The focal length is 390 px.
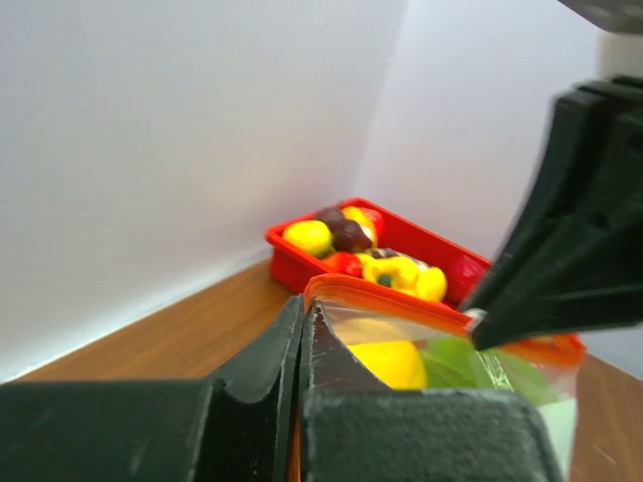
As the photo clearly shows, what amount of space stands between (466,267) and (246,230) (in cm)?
36.9

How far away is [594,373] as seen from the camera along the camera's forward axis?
0.61m

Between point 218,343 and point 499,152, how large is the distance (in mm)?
580

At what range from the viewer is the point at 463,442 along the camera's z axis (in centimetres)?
3.0

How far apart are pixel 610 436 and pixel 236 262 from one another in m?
0.57

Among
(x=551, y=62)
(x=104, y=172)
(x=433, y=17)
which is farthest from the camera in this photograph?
(x=433, y=17)

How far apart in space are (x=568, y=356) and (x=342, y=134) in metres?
0.60

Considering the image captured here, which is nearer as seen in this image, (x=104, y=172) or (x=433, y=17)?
(x=104, y=172)

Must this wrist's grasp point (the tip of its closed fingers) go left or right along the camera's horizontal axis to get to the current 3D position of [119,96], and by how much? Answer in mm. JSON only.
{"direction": "left", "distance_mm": 183}

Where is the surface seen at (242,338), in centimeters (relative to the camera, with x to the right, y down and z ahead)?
(-10.5, 11.7, 48.3)

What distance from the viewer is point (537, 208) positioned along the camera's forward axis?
183 millimetres

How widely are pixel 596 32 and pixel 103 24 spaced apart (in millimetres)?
671

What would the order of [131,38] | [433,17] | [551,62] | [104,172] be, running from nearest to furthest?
1. [131,38]
2. [104,172]
3. [551,62]
4. [433,17]

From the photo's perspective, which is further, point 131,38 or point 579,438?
point 579,438

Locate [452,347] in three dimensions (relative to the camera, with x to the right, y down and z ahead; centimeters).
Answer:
(6.4, 5.3, 20.0)

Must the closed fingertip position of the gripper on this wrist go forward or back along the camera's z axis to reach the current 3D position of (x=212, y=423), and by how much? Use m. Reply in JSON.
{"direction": "back", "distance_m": 0.112}

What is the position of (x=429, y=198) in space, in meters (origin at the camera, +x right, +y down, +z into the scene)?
(0.208, -0.094, 0.800)

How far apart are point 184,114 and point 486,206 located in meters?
0.56

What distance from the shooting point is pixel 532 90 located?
656mm

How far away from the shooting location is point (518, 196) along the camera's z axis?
71.1 cm

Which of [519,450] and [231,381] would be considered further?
[231,381]

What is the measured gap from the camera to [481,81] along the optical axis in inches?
27.28

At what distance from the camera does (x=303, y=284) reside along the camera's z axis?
0.57 meters

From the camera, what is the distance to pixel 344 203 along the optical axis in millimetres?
744

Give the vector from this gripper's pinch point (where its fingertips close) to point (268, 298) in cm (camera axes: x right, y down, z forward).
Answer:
(-7.7, 5.4, 41.8)

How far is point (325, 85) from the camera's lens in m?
0.62

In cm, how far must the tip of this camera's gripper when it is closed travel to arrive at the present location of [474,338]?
9.5
